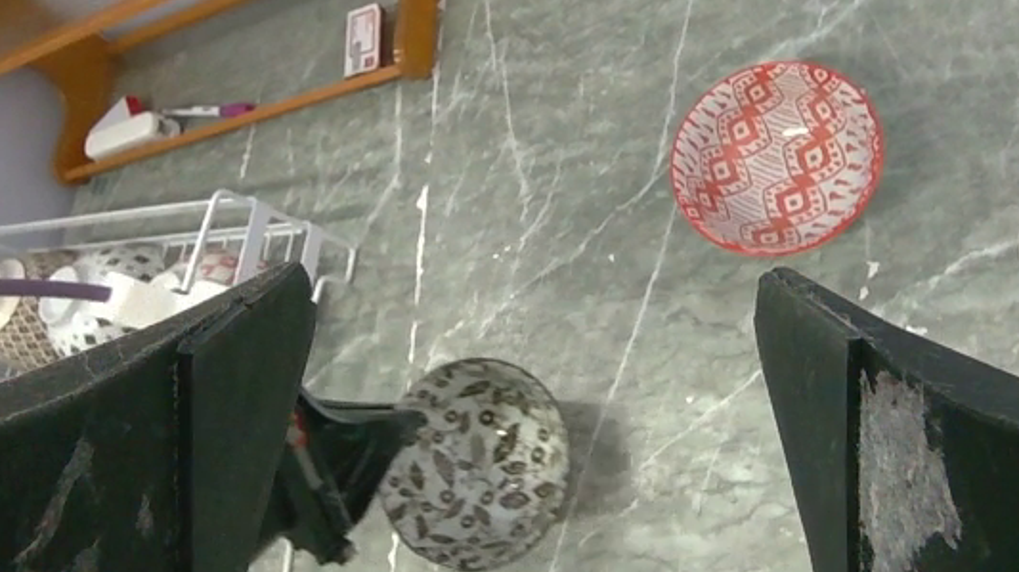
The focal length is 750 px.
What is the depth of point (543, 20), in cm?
61.9
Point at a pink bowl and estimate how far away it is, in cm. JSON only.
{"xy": [779, 148], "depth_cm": 47.0}
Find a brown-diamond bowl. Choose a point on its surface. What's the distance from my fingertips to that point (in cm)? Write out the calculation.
Where the fingertips would meet: pixel (545, 274), depth ≈ 14.9 cm
Brown-diamond bowl: pixel (473, 492), depth ≈ 46.2 cm
Forward = object depth - fingertip depth = 46.2 - 14.9 = 31.3 cm
Right of the fingertips ≈ -5.1 cm
Down from the fingertips ≈ 17.0 cm
Straight-line distance = sqrt(forward^2 + right^2 + down^2) = sqrt(31.3^2 + (-5.1)^2 + 17.0^2) = 36.0 cm
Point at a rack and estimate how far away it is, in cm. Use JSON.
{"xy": [4, 23], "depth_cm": 76.8}
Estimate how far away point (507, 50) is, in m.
0.625
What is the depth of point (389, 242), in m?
0.607
